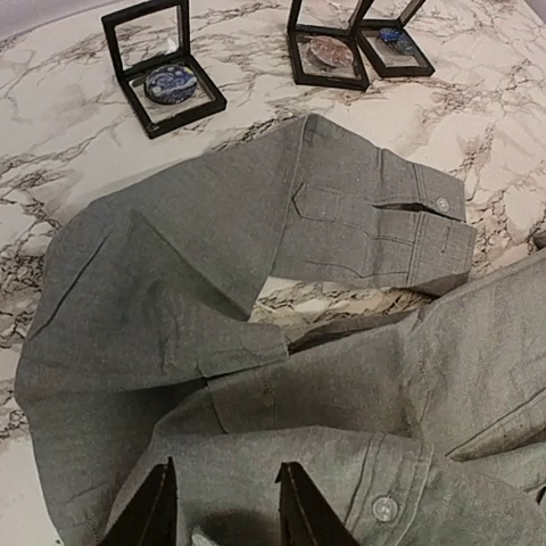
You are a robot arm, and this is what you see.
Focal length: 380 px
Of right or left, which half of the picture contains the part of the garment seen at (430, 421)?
Right.

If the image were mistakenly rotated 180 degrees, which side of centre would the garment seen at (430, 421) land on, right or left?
Left.

